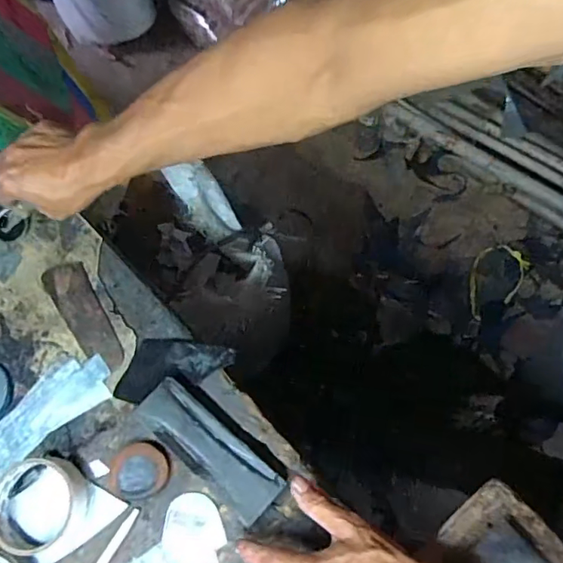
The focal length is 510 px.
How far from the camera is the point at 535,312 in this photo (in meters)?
1.325

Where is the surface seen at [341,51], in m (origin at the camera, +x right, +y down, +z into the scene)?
(0.035, -0.131, 0.301)

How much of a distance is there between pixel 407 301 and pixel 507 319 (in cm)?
26.3

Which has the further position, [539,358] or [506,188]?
[506,188]

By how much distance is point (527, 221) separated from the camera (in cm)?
140.0

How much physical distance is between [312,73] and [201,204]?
0.485 metres

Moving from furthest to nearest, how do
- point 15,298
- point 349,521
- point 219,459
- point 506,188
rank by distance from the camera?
point 506,188 → point 15,298 → point 219,459 → point 349,521

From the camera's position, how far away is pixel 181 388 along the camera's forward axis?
48.2 centimetres

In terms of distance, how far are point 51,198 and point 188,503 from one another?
0.301m

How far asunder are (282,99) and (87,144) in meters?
0.188

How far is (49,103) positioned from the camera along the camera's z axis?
64.4cm

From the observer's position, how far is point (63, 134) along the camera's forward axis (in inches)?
18.70

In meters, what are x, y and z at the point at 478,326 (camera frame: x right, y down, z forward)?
(0.524, 0.122, 1.331)

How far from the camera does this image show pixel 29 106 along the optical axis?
614 millimetres

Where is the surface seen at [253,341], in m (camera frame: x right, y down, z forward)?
(-0.069, 0.154, 1.276)

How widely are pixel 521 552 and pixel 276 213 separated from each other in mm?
1169

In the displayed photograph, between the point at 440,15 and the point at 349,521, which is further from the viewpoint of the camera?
the point at 349,521

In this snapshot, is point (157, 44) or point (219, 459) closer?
point (219, 459)

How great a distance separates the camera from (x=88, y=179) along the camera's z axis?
44.5 centimetres

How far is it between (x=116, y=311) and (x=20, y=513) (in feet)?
0.699

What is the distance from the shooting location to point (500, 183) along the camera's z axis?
1421 millimetres

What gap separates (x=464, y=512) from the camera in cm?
39.8

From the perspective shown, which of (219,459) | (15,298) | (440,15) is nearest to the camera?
(440,15)
